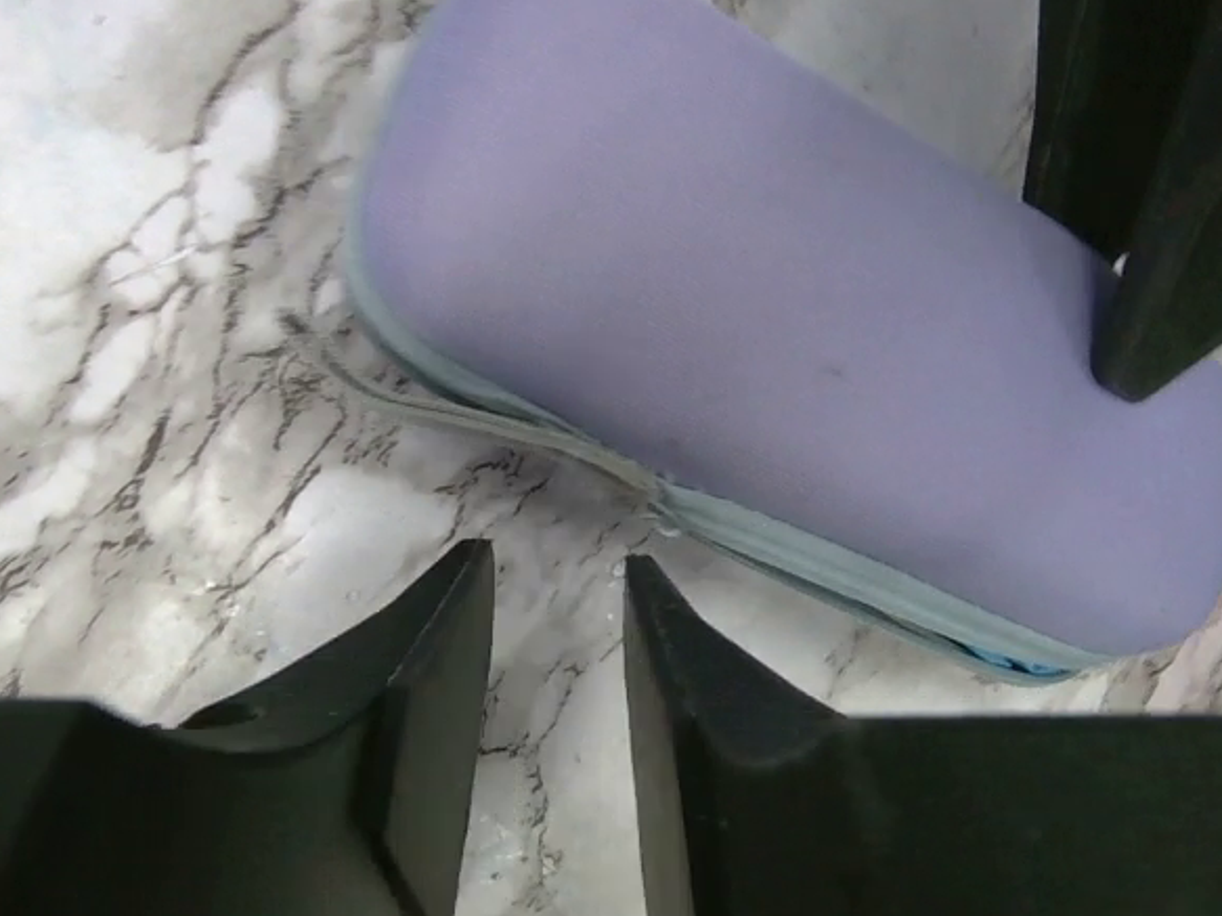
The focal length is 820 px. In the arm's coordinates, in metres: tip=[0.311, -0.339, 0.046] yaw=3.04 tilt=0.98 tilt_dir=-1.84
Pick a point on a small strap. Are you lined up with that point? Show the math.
Small strap: pixel (405, 407)
Where the gripper would land if it went straight down: (523, 568)
Gap right in the image ≈ -0.027 m
Gap up in the image ≈ 0.033 m
Image right, in the arm's axes = (cos(yaw), sin(yaw)) = (cos(3.04), sin(3.04)) = (-0.995, 0.101)
Image up, in the arm's axes = (-sin(yaw), cos(yaw)) = (-0.101, -0.995)
Move = gap right × image right + gap up × image up = -0.027 × (-0.995, 0.101) + 0.033 × (-0.101, -0.995) = (0.024, -0.036) m
New position = tip + move = (0.311, -0.339) + (0.024, -0.036) = (0.335, -0.375) m
Distance to move = √(0.024² + (-0.036)²) = 0.043 m
Lined up (within 0.02 m)? 0.043 ≥ 0.02, so no
